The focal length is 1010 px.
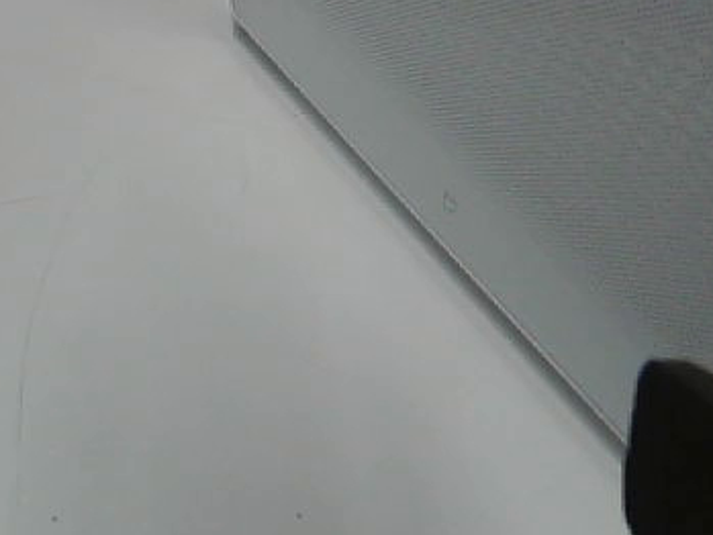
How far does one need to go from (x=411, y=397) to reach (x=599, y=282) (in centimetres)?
8.7

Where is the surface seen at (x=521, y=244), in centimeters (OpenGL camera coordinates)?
(6.5, 1.0, -41.2)

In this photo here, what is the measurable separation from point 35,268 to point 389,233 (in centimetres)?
16.0

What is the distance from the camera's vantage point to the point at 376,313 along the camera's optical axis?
438mm

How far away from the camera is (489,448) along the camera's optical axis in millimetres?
406

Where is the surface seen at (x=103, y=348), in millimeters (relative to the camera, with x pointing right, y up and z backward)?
(-104, -33, -408)

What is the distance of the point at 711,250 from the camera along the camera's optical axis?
33.3 centimetres

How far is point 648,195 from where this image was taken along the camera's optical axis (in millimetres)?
345

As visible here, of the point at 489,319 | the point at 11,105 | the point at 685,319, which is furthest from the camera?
the point at 11,105

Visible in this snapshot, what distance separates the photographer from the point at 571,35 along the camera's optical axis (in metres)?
0.345

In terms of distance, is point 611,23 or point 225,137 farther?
point 225,137

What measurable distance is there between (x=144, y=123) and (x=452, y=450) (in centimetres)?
22.0

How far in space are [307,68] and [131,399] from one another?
0.636 ft

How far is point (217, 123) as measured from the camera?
49.8 cm

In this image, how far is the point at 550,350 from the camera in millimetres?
430

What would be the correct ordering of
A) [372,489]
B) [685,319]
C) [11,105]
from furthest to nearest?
[11,105], [372,489], [685,319]

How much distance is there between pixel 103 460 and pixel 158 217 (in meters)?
0.123

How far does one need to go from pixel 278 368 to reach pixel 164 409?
0.164 ft

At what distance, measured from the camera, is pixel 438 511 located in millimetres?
386

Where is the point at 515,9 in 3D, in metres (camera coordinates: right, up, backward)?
(0.056, 0.091, -0.361)

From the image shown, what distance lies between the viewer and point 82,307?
418 millimetres

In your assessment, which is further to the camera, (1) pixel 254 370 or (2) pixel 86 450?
(1) pixel 254 370

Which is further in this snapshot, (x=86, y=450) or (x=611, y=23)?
(x=86, y=450)
